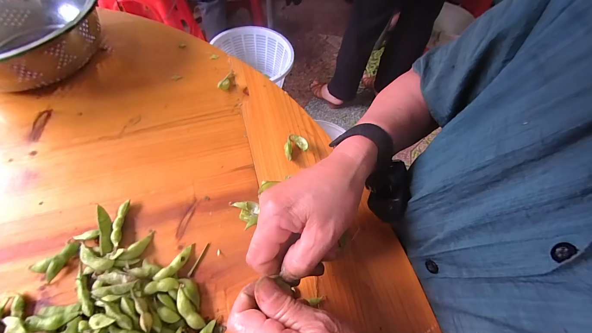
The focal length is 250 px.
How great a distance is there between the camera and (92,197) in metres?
0.281

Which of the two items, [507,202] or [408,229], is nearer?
[507,202]

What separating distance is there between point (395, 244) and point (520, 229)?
126 mm

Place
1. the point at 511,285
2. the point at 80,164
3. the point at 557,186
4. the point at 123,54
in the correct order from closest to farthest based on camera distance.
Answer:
the point at 557,186 → the point at 511,285 → the point at 80,164 → the point at 123,54

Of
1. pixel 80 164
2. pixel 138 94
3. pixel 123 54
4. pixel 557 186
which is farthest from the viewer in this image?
pixel 123 54

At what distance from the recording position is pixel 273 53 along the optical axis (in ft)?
4.314

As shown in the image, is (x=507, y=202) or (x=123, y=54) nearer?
(x=507, y=202)

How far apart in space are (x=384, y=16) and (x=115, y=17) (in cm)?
90.5

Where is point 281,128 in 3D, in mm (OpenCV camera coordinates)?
(-20, -52, 340)

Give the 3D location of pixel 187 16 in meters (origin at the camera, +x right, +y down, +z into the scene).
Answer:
(-0.583, -0.806, 1.346)

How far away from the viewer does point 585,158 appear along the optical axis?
0.455 feet

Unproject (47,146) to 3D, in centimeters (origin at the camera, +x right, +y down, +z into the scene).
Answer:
(-30.5, -2.5, 30.7)

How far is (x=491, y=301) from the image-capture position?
0.593ft

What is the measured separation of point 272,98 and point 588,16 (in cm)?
29.9

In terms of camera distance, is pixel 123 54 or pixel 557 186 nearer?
pixel 557 186

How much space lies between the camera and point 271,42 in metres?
1.264

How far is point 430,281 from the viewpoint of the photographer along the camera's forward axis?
0.238m

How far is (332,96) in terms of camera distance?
1272 mm

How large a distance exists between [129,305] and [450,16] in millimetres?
1582

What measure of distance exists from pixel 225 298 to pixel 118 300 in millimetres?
91

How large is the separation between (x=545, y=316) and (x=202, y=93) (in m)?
0.404

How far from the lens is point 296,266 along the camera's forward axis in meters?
0.191

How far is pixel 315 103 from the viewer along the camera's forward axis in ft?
4.402
